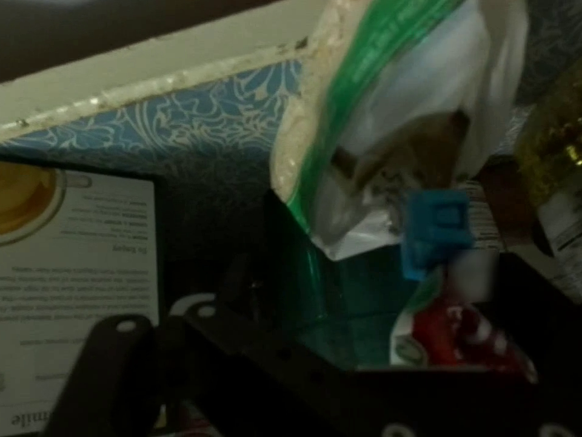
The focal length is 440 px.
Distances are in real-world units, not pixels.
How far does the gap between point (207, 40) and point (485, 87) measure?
3.64 inches

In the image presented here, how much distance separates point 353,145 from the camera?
0.127 meters

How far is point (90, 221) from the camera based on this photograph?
18.0cm

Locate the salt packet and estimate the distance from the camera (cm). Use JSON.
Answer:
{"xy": [378, 164], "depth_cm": 13.0}

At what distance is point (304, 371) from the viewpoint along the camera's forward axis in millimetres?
86

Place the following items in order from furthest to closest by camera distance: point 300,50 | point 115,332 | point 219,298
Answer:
1. point 300,50
2. point 219,298
3. point 115,332

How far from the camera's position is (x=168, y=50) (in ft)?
0.513

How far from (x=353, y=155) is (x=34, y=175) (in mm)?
129

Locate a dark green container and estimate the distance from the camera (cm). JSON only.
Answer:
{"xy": [343, 303], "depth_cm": 19.2}

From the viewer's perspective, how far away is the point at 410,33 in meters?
0.106

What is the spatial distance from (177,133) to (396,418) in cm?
14.2

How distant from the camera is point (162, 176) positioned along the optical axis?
20.8 centimetres

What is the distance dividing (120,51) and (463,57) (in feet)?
0.387

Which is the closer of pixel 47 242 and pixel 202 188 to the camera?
pixel 47 242

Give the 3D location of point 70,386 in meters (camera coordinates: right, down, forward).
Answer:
(-0.043, 0.033, 0.087)

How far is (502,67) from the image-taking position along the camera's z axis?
113 mm

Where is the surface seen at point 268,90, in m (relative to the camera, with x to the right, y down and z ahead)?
(-0.008, -0.048, 0.165)

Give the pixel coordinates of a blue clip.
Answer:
[437,230]

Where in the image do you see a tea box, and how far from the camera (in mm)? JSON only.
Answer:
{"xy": [70, 274], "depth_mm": 168}

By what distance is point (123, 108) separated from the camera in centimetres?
16.1

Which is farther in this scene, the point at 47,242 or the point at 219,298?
the point at 47,242
